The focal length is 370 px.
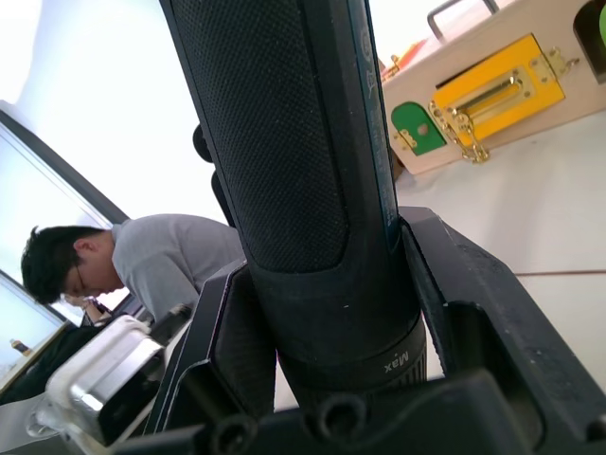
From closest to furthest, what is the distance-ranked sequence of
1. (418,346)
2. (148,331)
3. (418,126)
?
(418,346), (148,331), (418,126)

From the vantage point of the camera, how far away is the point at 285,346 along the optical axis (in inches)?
3.16

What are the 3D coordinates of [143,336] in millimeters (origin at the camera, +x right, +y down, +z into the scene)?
(-77, 54, 176)

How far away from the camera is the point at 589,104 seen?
0.32m

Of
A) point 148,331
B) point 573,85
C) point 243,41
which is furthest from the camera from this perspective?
point 573,85

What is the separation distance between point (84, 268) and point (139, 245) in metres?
0.22

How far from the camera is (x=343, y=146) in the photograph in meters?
0.06

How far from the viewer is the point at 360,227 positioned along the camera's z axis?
0.07 m

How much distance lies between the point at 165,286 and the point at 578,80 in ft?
2.95

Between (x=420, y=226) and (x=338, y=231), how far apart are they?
19 millimetres

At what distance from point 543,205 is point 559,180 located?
1.36 inches

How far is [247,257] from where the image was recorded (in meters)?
0.08

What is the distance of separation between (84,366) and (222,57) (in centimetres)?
15.8

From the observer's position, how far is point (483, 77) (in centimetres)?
34.6

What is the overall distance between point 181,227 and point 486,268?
3.216ft

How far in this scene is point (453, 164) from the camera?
1.437ft

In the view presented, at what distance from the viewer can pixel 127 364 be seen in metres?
0.16

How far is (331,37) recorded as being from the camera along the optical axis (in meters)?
0.06

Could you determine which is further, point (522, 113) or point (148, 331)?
point (522, 113)

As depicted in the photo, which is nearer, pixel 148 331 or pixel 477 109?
pixel 148 331

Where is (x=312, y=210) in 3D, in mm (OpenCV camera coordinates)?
(2, -2, 63)

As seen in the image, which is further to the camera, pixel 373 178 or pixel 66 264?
pixel 66 264

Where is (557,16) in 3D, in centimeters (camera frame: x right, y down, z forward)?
(20.5, -16.7, 29.5)
